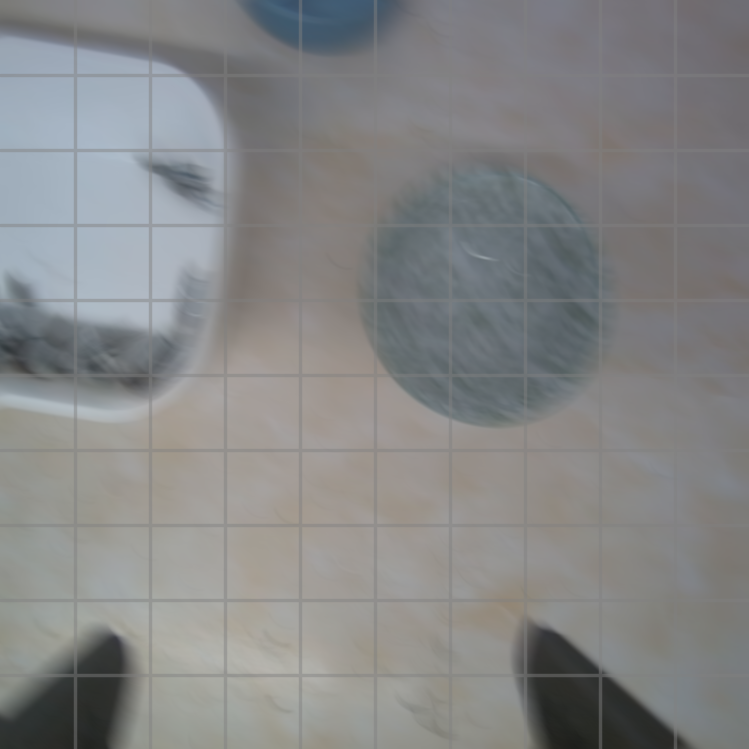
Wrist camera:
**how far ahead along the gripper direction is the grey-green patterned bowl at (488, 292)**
0.190 m

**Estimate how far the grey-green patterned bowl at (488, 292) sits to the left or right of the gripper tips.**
0.095 m to the right

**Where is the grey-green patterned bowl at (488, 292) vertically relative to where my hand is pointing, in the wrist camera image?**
0.027 m up

